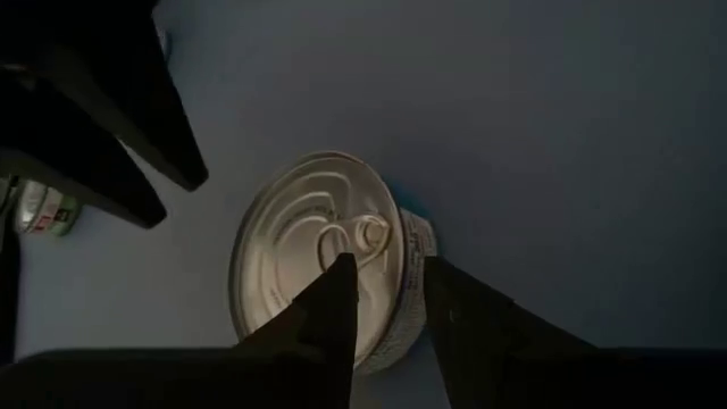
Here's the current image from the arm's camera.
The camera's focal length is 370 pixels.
Before approaching the tin at (x=324, y=214), how far must I move horizontally and vertically to be lined up?
Correction is 26 mm to the left and 6 mm up.
What's the approach distance from the fingertips to the tin at (x=324, y=214)?
32 mm more.
